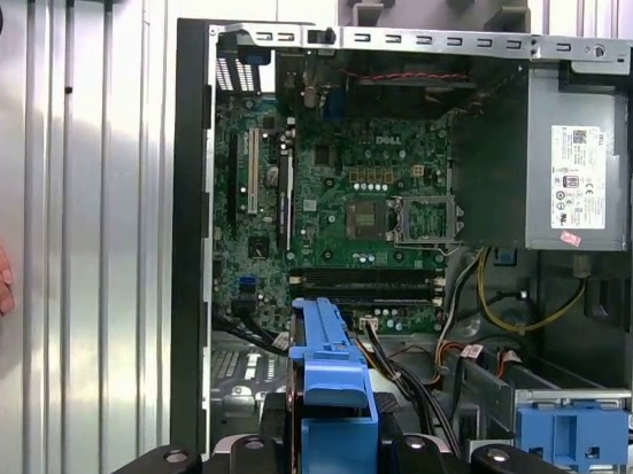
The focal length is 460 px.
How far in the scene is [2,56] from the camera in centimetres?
47.2

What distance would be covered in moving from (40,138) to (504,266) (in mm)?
523

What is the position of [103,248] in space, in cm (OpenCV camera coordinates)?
(-22.8, 1.2, 47.8)

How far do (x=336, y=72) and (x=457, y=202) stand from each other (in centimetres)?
19.0

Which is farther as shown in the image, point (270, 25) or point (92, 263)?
point (92, 263)

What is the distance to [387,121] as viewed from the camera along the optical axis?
488 millimetres

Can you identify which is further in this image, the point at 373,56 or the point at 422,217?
the point at 422,217

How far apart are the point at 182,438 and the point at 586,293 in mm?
324

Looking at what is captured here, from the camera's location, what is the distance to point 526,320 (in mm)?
504

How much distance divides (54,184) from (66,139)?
5.0 centimetres

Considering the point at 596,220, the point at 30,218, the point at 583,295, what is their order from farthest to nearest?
the point at 30,218
the point at 583,295
the point at 596,220

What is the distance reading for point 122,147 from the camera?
0.481 meters

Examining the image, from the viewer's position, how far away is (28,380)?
0.471 metres

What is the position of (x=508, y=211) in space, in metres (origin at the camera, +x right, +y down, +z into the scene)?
(0.157, -0.021, 0.377)

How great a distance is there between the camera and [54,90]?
1.563 ft

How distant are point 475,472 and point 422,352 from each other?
0.399 m

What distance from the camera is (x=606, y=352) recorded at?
38.9cm

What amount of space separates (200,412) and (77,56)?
400 mm

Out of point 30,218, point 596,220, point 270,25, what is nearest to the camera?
point 270,25

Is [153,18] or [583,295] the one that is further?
[153,18]

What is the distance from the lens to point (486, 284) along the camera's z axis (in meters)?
0.505

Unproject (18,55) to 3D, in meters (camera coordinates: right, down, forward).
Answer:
(-0.321, -0.196, 0.474)

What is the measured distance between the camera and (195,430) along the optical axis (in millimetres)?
314
